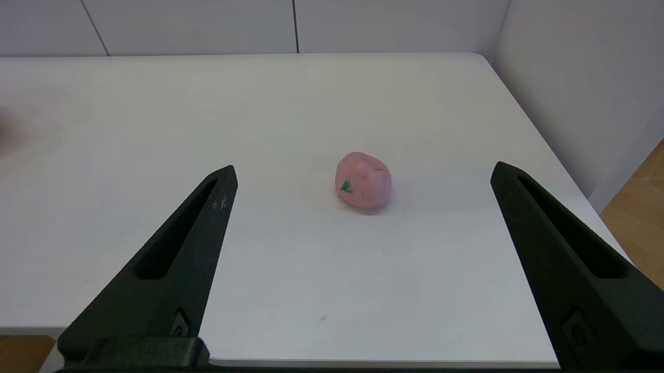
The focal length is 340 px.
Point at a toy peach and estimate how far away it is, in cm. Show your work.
Position in the image: (363, 177)
Edge pixels: (336, 172), (391, 190)
Size in the image = √((391 - 336)² + (190 - 172)²) = 58 px
Physical size ≈ 5.6 cm
Distance from the camera = focal length × physical size / size in the image = 340 × 5.6 / 58 = 32.8 cm
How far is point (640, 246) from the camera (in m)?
1.130
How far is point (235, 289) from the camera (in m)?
0.275
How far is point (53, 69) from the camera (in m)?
0.626
